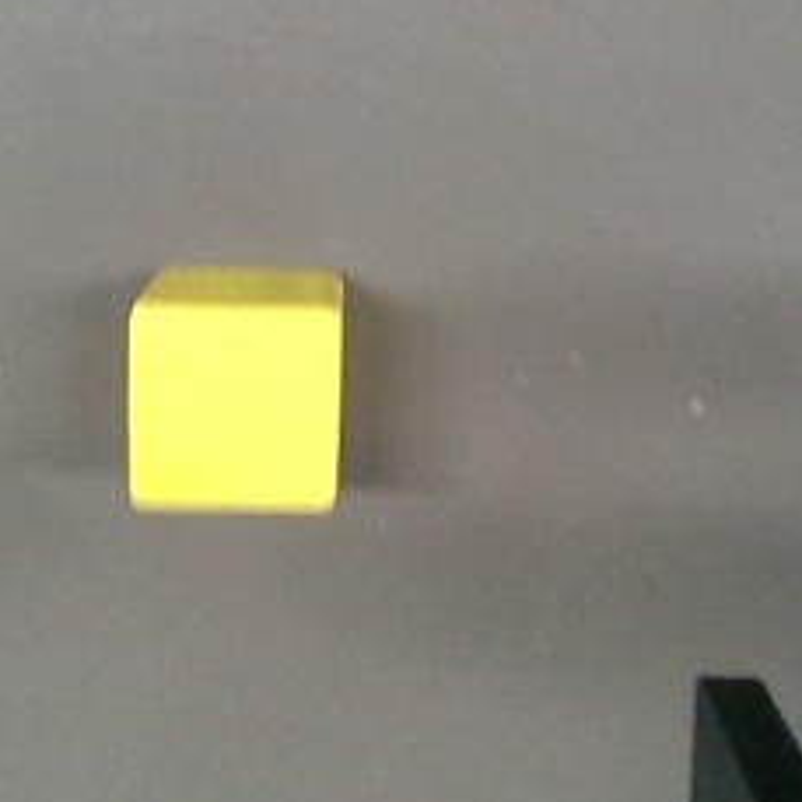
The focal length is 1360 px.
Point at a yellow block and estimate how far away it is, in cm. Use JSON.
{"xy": [236, 348], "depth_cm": 31.6}
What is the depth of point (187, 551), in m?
0.376
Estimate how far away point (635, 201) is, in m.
0.361
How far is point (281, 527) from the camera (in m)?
0.375
